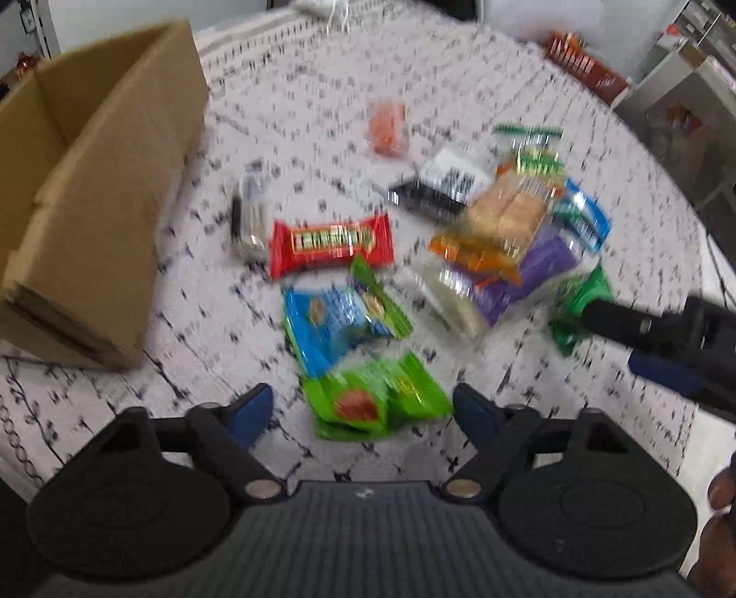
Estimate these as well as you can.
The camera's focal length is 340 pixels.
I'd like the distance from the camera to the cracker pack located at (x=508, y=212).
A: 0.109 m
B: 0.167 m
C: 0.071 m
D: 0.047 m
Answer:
B
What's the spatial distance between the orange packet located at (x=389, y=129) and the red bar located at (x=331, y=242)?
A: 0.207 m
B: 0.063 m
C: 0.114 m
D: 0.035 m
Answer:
C
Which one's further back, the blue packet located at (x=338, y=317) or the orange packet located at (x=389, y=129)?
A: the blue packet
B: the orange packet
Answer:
B
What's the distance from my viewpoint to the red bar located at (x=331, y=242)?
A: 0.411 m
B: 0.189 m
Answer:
B
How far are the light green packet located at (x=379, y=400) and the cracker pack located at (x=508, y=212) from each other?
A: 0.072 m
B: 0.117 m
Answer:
B
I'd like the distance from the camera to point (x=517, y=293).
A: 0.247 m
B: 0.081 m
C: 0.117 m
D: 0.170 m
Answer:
D
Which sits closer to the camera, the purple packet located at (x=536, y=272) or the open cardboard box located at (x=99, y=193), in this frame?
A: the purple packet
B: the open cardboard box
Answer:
B
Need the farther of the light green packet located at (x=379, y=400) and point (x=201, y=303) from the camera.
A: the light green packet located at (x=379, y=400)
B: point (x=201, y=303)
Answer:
B
